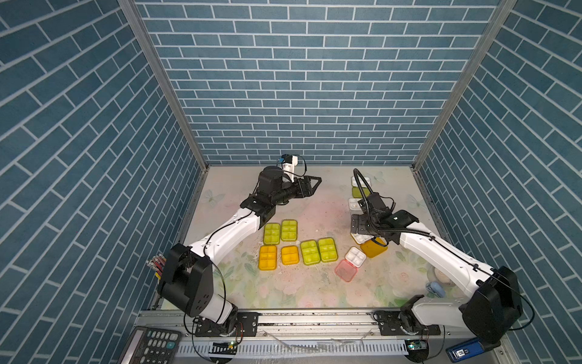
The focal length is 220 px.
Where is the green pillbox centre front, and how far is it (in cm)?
(311, 254), 89.8 cm
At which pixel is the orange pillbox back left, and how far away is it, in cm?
(268, 254), 90.2 cm
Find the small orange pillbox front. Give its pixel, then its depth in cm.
(290, 255), 90.0 cm
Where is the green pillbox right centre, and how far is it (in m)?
(327, 246), 0.920 m
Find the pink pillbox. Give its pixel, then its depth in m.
(355, 257), 0.897 m
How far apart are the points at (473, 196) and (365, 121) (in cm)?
53.8
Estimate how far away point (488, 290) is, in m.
0.405
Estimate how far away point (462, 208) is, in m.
0.924
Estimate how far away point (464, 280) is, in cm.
44.3
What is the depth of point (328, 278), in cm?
85.4
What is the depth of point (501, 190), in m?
0.747
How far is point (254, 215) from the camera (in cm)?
57.8
